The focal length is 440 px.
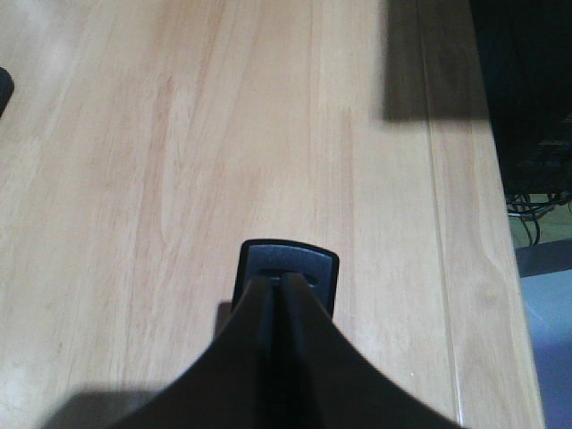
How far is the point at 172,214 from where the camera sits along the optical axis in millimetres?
239

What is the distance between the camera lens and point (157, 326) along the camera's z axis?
0.686ft

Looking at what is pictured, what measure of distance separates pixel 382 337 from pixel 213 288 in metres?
0.084

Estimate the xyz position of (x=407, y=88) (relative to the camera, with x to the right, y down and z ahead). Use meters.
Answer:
(0.085, -0.068, 0.282)

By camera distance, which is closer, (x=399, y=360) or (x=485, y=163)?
(x=399, y=360)

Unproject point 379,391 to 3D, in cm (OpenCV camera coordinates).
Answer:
(1.6, 2.9, 6.7)

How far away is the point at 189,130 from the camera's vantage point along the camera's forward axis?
0.265 m

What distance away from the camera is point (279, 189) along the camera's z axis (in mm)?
247

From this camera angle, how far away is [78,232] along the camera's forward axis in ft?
0.775

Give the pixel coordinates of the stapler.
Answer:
(307, 267)

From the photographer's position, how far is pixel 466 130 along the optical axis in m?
0.267

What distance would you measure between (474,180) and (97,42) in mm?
257

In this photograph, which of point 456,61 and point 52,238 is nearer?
point 52,238

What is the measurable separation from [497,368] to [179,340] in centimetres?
14.6

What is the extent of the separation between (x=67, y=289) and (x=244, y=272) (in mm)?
126

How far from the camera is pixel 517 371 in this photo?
204 millimetres

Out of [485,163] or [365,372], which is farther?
[485,163]

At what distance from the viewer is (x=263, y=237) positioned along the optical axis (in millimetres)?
232
